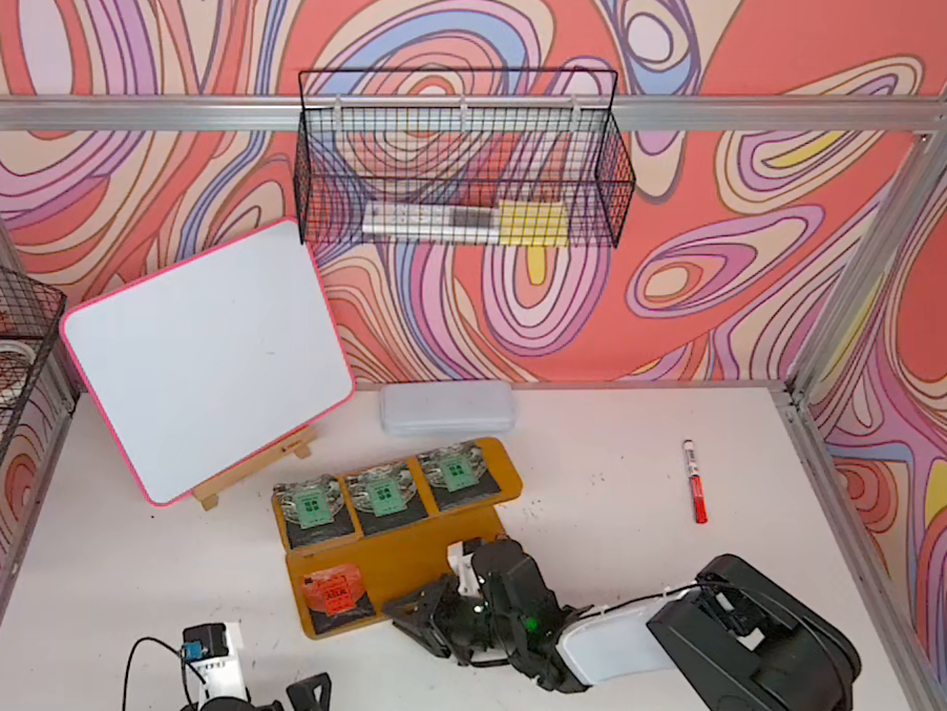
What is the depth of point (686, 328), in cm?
118.2
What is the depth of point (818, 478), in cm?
113.8
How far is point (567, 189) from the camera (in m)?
1.017
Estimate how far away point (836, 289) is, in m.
1.135
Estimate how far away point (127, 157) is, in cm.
97.1
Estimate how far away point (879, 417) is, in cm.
107.5
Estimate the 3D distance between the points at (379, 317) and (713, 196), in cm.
48.9
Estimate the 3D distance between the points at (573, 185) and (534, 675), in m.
0.633
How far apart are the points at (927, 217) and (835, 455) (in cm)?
36.8
